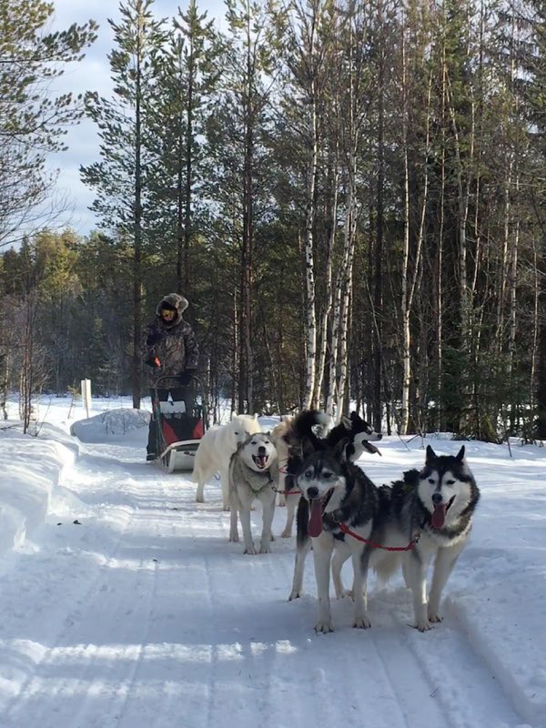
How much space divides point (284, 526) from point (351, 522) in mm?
3140

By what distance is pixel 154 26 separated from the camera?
21922 mm

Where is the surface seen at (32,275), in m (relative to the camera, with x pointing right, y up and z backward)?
(-4.17, 1.54, -12.11)

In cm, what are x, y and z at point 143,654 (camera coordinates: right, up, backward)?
(-68, -153, -369)

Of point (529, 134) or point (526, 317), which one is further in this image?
point (526, 317)

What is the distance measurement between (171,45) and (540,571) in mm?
20426

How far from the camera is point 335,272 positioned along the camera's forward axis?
21578 mm

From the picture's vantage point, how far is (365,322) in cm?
2547

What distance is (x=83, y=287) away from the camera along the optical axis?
49.1 m

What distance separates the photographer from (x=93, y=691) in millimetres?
3229

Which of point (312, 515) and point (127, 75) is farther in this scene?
point (127, 75)

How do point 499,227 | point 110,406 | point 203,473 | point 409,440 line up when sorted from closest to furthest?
point 203,473 < point 409,440 < point 499,227 < point 110,406

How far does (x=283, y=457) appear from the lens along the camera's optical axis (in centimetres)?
710

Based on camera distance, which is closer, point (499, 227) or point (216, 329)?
point (499, 227)

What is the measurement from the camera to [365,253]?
957 inches

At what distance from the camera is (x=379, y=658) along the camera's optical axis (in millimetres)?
3650

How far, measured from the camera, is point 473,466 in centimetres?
945

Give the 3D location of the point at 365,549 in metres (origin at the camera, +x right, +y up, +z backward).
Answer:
(0.55, -1.11, -4.19)

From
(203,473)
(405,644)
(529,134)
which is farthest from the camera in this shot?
(529,134)

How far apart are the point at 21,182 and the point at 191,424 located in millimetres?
4207

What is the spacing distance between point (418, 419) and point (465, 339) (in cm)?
311

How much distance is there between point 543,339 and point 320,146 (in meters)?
7.67

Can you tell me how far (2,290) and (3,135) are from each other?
15.4ft
